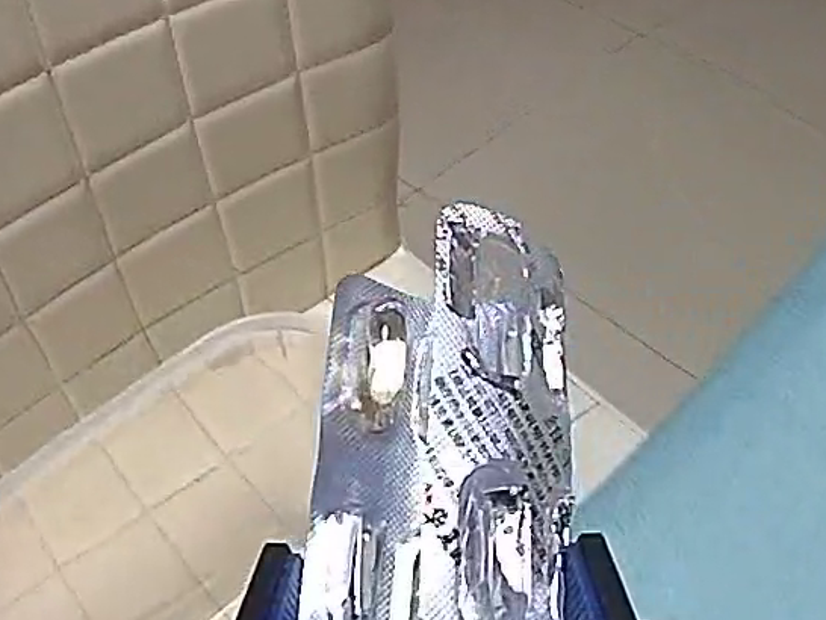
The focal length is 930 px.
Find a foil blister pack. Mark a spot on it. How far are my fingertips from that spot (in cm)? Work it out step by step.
Where the fingertips would meet: at (438, 587), depth ~ 12.9 cm
Foil blister pack: at (444, 465), depth ~ 12.1 cm
Ahead = object depth - fingertip depth = 12.1 - 12.9 = -0.8 cm
Right of the fingertips ~ 0.1 cm
Down from the fingertips ~ -1.9 cm
Distance = sqrt(ahead**2 + right**2 + down**2) = sqrt((-0.8)**2 + 0.1**2 + (-1.9)**2) = 2.1 cm
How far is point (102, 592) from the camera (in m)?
0.499
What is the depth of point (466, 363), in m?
0.130
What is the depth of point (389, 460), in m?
0.125
